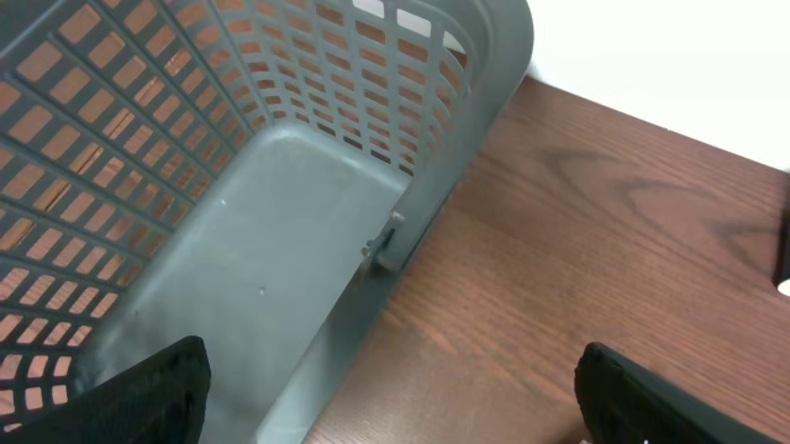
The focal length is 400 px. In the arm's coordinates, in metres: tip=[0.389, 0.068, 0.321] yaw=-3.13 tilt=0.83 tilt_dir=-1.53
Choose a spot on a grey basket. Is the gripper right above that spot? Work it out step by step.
Grey basket: at (242, 136)
Spot straight below the gripper: (405, 374)
Error right in the image ≈ -0.181 m
Error up in the image ≈ 0.245 m
Image right, in the arm's axes = (cos(yaw), sin(yaw)) = (cos(-3.13), sin(-3.13)) = (-1.000, -0.012)
Image up, in the arm's axes = (-sin(yaw), cos(yaw)) = (0.012, -1.000)
Move = error right · image right + error up · image up = -0.181 · (-1.000, -0.012) + 0.245 · (0.012, -1.000) = (0.184, -0.243) m
New position = tip + move = (0.389, 0.068) + (0.184, -0.243) = (0.573, -0.175) m
Length of the move = √(0.184² + (-0.243)²) = 0.305 m
Lined up (within 0.02 m)? 0.305 ≥ 0.02, so no
